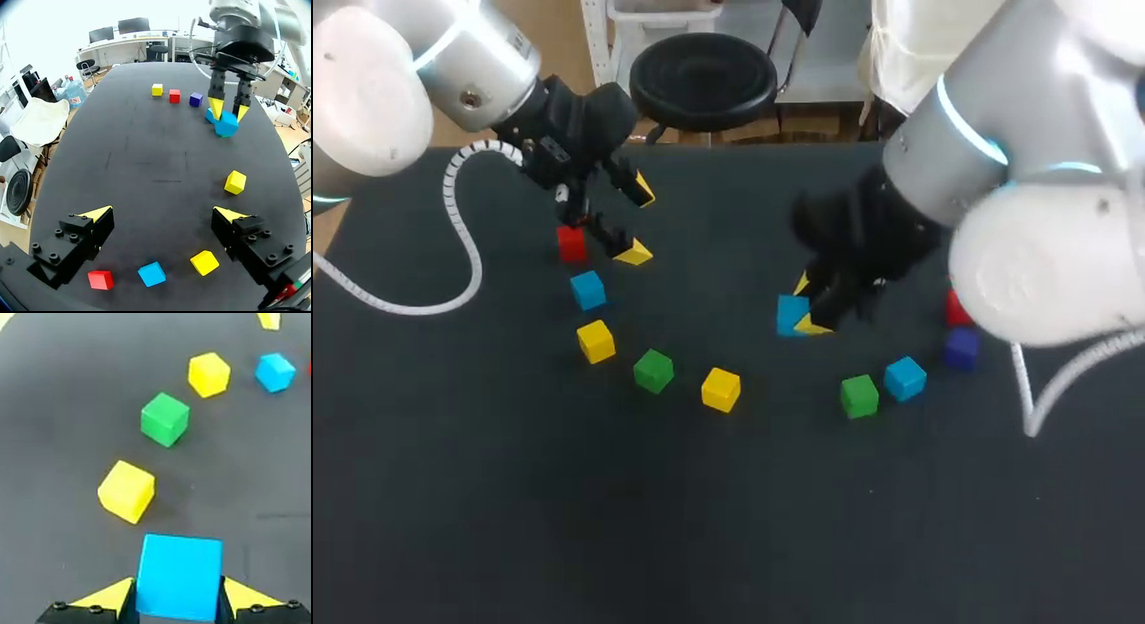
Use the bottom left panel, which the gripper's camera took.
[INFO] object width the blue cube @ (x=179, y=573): 3.0 centimeters
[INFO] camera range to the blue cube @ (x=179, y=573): 10.0 centimeters
